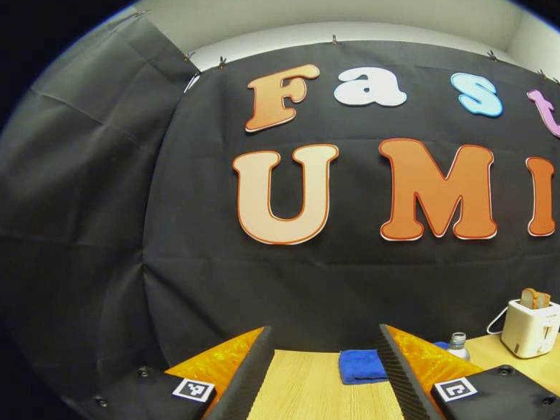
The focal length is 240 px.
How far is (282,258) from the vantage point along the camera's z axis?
0.62 meters

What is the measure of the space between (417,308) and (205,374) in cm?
62.8

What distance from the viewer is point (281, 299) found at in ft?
1.98

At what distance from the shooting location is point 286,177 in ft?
2.15

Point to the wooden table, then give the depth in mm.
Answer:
(306, 401), 315 mm

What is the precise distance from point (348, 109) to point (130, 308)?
974mm

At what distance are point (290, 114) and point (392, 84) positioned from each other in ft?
1.22

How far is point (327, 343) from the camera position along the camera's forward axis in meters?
0.56

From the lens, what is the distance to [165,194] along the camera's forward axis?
2.388ft

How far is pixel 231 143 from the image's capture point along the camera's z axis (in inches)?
29.18

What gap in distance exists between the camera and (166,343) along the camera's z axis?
0.61m

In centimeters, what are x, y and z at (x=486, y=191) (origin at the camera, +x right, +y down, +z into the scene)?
(56.7, -7.9, 45.1)

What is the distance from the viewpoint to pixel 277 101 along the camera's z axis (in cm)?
71.6

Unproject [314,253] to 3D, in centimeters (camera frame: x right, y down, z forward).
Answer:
(9.1, 13.3, 59.7)

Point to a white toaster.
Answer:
(531, 327)

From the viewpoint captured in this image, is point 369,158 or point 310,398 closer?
point 310,398

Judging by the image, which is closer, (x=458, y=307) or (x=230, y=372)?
(x=230, y=372)

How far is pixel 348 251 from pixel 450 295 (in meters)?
0.34

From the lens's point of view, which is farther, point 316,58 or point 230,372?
point 316,58
